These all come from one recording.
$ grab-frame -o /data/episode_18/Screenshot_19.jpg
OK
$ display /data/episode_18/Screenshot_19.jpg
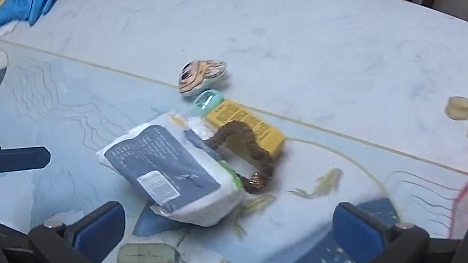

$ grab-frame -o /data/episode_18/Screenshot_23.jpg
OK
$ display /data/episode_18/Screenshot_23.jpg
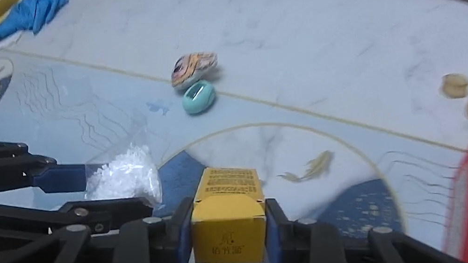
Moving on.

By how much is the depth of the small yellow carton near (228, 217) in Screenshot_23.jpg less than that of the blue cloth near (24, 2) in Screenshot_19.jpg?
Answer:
47 centimetres
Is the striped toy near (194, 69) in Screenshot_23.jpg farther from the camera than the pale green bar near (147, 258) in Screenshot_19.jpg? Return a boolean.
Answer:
true
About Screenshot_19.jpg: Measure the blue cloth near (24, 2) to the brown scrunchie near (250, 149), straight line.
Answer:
~59 centimetres
